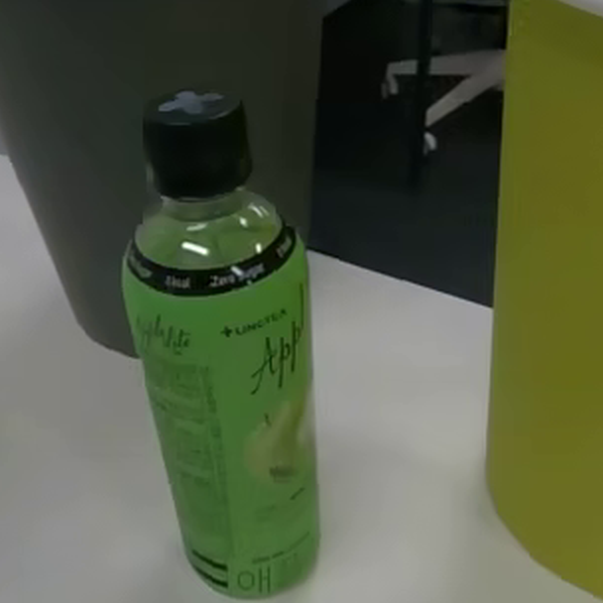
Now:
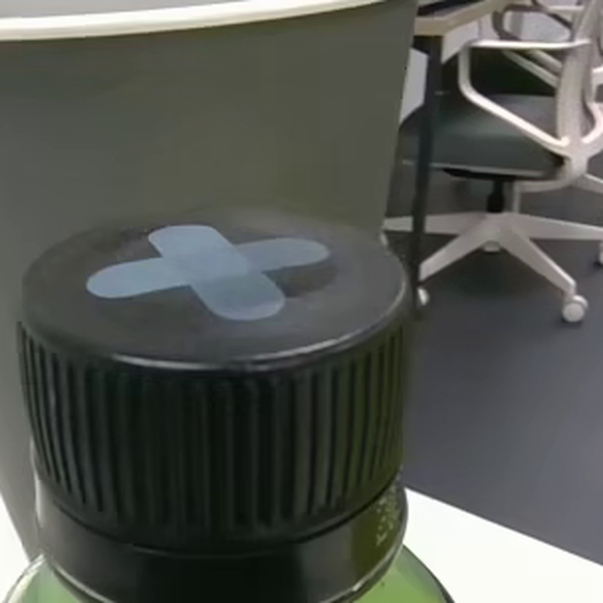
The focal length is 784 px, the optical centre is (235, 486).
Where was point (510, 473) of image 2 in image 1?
hidden
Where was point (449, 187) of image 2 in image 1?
[459, 24]
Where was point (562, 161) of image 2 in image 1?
out of view
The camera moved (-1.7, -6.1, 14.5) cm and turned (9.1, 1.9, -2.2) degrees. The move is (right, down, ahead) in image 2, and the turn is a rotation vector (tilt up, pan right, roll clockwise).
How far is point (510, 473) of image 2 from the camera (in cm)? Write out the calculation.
Match in image 1: hidden, so can't triangulate
Depth ~ 155.6 cm
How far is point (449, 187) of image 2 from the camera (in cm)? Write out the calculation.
Match in image 1: (459, 24)
Lens distortion: too large to triangulate
Depth ~ 232.7 cm
